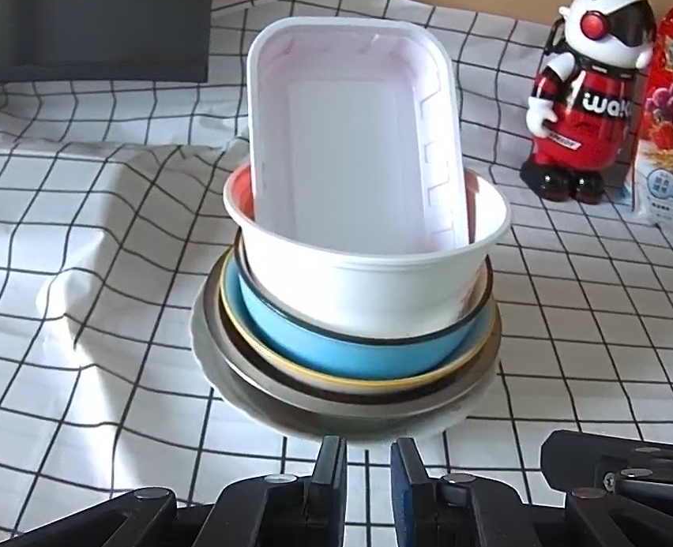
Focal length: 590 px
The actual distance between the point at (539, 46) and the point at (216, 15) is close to 0.357 meters.
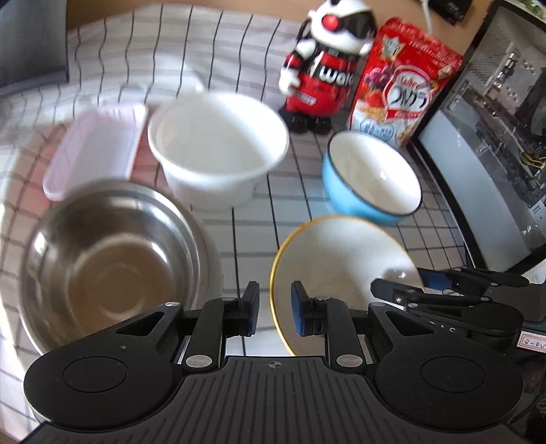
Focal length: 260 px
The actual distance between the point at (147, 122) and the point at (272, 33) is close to 0.253 meters.
